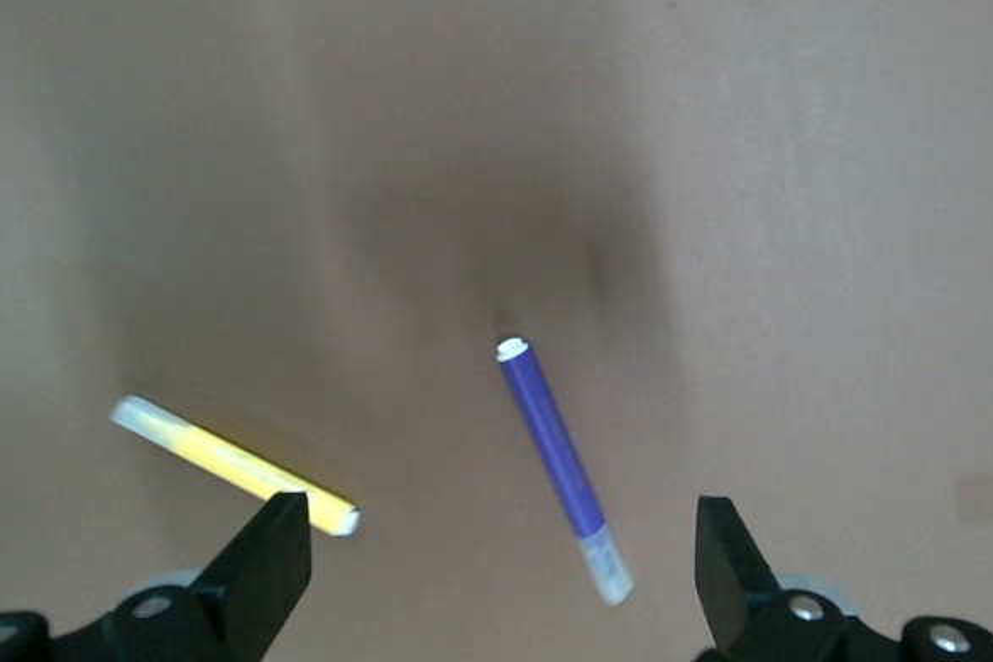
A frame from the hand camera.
To push the yellow pen @ (232,461) toward the purple pen @ (562,466), which side of the yellow pen @ (232,461) does my hand go on, left or right, from the camera's view?
left
To get the purple pen @ (562,466) sliding away from the yellow pen @ (232,461), which side of it do I hit, left or right, camera view?
left
